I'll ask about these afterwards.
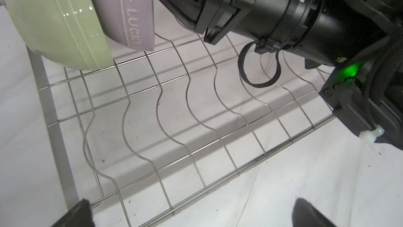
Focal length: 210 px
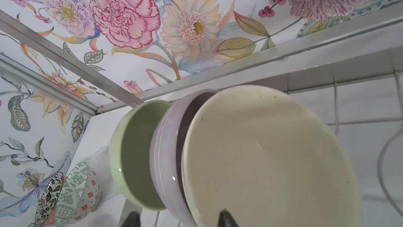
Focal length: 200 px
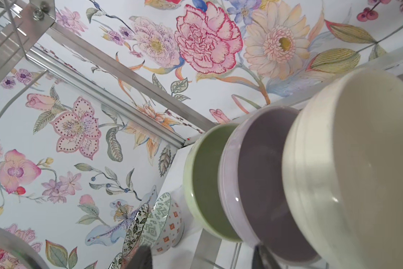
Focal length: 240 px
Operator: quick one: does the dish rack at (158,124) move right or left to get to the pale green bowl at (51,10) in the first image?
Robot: left
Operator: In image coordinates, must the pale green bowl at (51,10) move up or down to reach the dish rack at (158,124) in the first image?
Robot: down
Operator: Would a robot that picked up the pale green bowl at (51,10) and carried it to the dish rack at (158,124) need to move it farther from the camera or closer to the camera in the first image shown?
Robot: farther
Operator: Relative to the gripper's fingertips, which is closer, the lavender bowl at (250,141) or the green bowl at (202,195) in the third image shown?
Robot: lavender bowl
